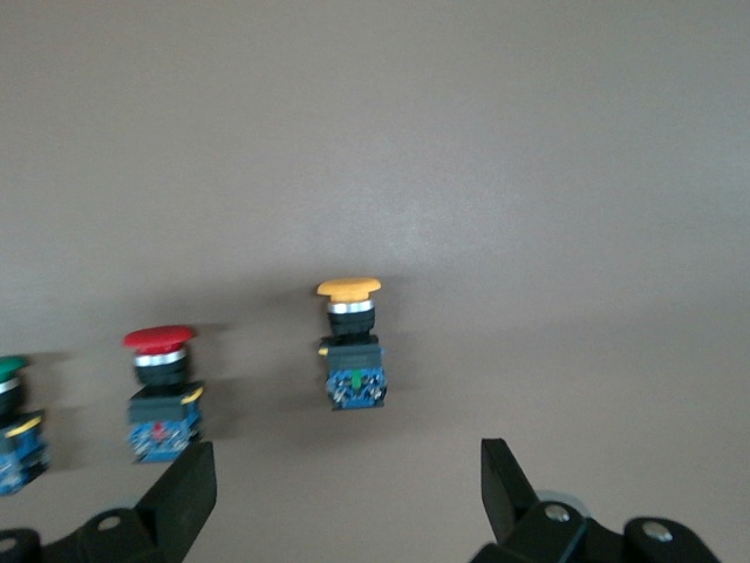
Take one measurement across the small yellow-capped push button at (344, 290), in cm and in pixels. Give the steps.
True size ~ 3.7 cm
Opposite edges: (318, 290), (376, 290)
Size in the image = 376 - 318 = 58 px
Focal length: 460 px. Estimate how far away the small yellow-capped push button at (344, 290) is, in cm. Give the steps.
Depth = focal length * true size / size in the image = 460 * 3.7 / 58 = 29.3 cm
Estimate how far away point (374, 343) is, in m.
0.287
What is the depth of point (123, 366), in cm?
30.0
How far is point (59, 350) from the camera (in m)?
0.297
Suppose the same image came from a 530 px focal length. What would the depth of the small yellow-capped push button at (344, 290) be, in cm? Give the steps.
Depth = focal length * true size / size in the image = 530 * 3.7 / 58 = 33.8 cm
